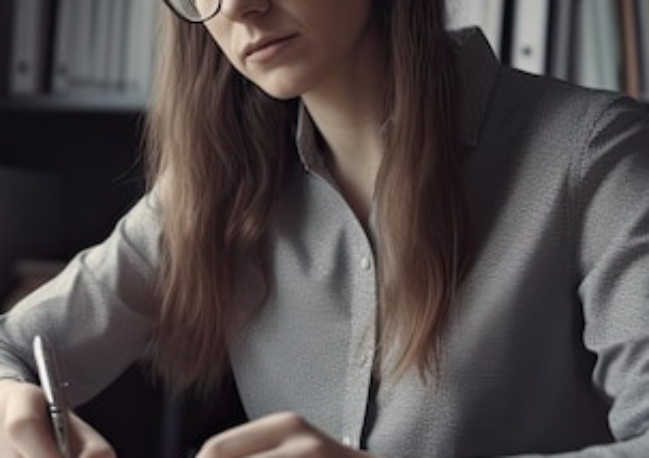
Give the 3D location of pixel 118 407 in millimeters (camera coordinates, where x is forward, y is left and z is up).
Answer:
(2632, 386, -336)

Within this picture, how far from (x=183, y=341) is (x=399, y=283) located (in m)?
0.26

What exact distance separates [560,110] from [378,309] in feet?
0.89

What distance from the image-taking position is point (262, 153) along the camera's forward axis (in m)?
1.54

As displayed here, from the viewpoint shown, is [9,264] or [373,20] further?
[9,264]

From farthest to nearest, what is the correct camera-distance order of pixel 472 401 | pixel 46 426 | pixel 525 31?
1. pixel 525 31
2. pixel 472 401
3. pixel 46 426

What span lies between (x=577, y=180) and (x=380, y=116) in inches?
9.0

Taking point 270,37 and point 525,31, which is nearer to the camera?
point 270,37

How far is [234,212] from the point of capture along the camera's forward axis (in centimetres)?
151

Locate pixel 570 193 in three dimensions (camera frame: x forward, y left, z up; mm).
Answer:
(1395, -238, 35)

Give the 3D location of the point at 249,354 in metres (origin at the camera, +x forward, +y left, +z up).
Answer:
(1.53, 0.08, -0.14)

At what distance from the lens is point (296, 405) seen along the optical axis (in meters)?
1.50

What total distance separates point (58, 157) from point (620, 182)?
6.13 feet

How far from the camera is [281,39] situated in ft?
4.65

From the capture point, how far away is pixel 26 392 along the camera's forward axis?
1070mm

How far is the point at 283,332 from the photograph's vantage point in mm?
1505

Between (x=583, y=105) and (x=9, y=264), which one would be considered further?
(x=9, y=264)

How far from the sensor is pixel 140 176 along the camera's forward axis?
2832 mm

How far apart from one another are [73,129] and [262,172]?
156 centimetres

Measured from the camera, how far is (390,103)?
1485mm

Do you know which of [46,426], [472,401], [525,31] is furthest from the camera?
[525,31]

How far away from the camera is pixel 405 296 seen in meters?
1.41

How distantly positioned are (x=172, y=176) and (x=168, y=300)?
5.6 inches
